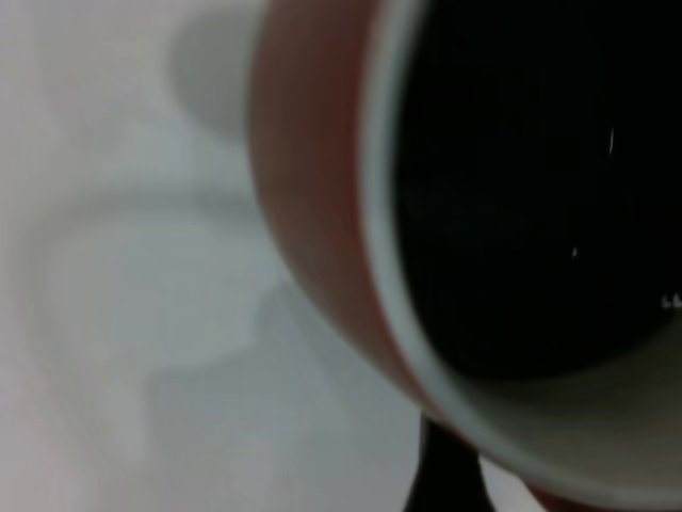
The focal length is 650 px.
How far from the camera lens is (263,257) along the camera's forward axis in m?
0.163

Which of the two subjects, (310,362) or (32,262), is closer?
(32,262)

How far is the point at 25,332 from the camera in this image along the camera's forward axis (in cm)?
15.5

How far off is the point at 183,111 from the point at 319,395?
82 mm

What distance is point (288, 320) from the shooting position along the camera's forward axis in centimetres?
16.9

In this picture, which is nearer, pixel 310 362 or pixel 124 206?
pixel 124 206

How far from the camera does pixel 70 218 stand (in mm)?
151

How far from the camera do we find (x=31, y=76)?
14.2cm

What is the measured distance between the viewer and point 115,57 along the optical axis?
0.473 ft

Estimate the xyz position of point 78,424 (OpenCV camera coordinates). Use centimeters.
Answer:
(-6.4, 4.1, 16.4)

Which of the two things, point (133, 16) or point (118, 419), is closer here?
point (133, 16)

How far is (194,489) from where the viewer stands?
17.6 cm

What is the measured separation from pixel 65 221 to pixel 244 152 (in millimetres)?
44

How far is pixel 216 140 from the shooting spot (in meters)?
0.153

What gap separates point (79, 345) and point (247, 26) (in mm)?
86

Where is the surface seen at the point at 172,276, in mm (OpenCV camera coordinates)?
(-40, 4, 159)

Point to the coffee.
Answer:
(533, 192)
